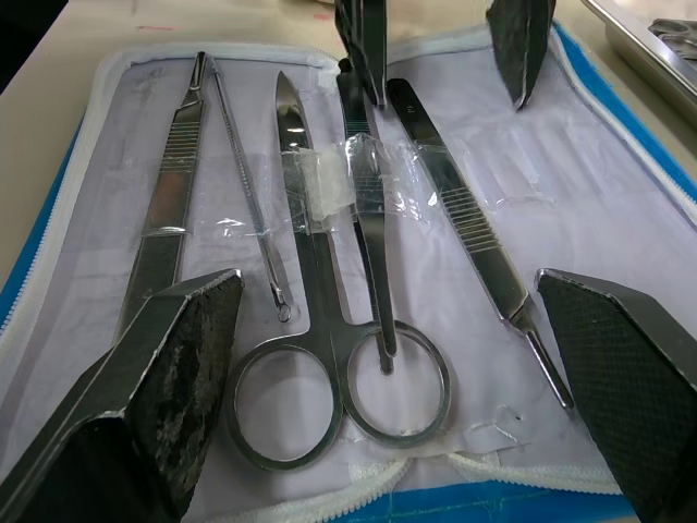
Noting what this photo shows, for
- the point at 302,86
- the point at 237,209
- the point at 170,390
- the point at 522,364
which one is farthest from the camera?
the point at 302,86

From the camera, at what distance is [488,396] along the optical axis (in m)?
0.09

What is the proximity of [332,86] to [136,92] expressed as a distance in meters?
0.07

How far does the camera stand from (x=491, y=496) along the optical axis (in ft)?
0.26

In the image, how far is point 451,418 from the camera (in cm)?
8.6

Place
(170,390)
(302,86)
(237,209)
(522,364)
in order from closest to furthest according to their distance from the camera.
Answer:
(170,390) < (522,364) < (237,209) < (302,86)

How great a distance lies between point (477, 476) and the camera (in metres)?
0.08

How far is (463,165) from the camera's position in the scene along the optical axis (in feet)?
0.42

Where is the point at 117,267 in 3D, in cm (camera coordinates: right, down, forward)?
(-5.5, 0.2, 10.1)

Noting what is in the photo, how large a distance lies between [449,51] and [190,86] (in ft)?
0.32

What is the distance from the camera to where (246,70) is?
155 millimetres

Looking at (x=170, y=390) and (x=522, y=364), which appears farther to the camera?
(x=522, y=364)

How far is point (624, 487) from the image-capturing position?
0.07m

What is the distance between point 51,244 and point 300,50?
110 millimetres

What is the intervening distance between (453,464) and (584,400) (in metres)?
0.03

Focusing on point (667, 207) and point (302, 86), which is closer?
point (667, 207)

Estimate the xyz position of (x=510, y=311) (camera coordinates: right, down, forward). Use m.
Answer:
(0.037, 0.012, 0.098)

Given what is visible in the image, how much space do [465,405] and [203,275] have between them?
0.07 metres

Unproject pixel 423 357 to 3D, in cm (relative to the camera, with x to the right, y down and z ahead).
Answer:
(1.7, 2.2, 9.3)

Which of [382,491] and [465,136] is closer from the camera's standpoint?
[382,491]

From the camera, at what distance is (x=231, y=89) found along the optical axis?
0.485ft

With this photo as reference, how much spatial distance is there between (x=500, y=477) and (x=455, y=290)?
0.04 metres

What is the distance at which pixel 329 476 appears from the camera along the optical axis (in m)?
0.08
